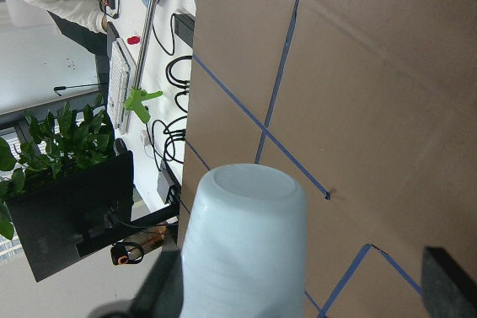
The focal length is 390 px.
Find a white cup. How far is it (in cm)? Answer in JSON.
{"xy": [245, 241], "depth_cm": 18.0}
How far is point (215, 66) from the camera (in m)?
0.721
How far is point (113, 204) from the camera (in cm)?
117.2
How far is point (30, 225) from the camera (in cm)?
100.9
